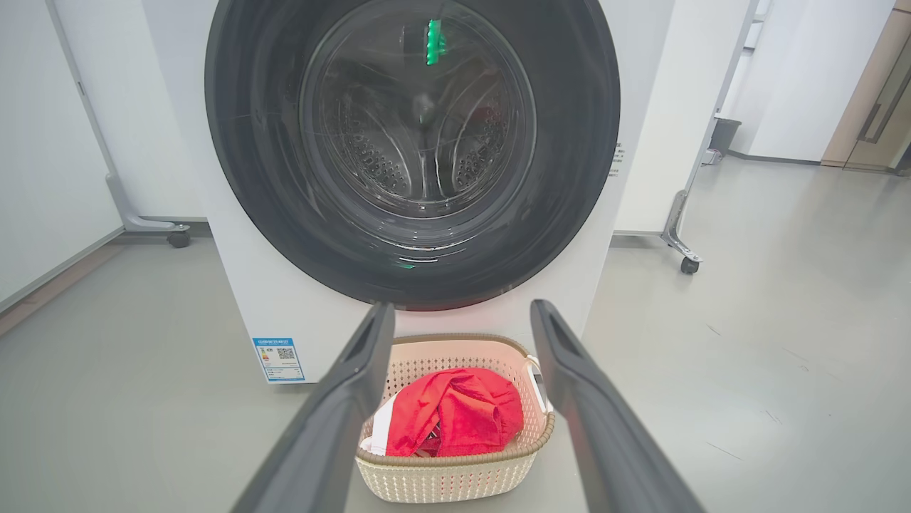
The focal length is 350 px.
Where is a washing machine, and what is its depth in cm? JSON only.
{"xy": [409, 129], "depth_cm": 49.7}
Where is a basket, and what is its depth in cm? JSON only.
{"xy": [406, 479], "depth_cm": 43.9}
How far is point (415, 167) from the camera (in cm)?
52.4
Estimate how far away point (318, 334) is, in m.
0.608
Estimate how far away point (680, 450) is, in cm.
67.6
